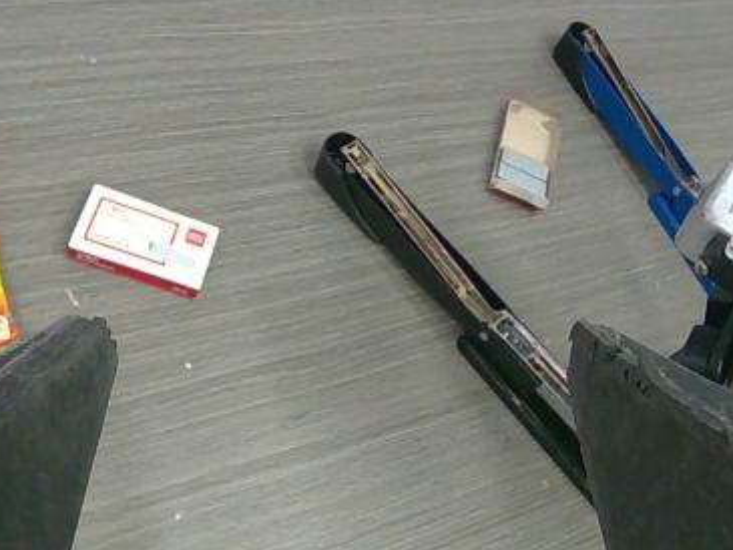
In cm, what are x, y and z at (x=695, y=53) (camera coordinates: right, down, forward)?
(27.6, -18.6, 65.3)

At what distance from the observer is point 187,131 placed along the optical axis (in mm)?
449

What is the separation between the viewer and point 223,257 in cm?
42.8

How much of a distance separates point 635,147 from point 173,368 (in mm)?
361

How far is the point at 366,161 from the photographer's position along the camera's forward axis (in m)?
0.45

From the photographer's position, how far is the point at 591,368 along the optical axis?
13.8cm

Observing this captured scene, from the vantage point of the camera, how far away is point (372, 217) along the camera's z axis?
454 mm

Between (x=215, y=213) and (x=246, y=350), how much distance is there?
0.08 metres

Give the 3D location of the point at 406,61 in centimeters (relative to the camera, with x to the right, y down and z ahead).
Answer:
(2.7, -14.6, 53.1)

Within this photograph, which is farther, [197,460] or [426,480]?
[426,480]

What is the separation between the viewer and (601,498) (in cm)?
13.3

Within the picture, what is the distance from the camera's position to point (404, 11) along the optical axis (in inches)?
21.59

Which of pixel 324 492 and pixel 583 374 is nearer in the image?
pixel 583 374

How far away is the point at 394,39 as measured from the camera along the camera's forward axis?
534 millimetres

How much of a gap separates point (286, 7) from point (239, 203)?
152mm

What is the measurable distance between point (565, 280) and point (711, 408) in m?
0.42

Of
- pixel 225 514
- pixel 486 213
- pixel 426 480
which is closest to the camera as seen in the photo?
pixel 225 514

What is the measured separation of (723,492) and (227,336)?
34.1 centimetres

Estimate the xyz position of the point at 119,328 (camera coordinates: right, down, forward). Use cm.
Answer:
(-12.3, 2.6, 39.3)

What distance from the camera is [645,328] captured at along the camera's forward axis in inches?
20.46

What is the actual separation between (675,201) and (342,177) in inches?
9.92

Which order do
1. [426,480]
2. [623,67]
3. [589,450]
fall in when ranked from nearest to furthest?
[589,450], [426,480], [623,67]

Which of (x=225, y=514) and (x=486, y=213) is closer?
(x=225, y=514)
